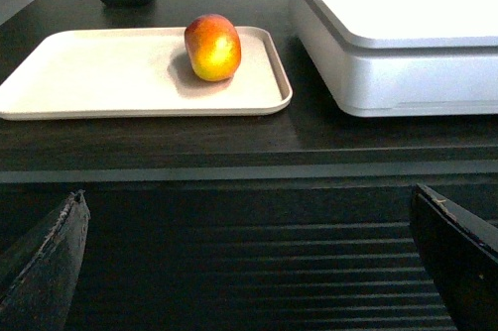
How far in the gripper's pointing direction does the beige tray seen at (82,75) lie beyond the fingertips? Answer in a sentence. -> Looking down the gripper's axis, the fingertips are behind the beige tray seen at (82,75) by 347 mm.
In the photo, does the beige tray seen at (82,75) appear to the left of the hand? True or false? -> True.
